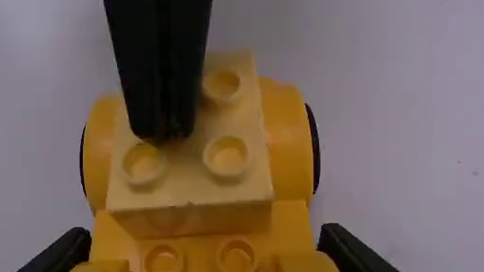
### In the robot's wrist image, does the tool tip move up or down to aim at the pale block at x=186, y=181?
Up from the camera's view.

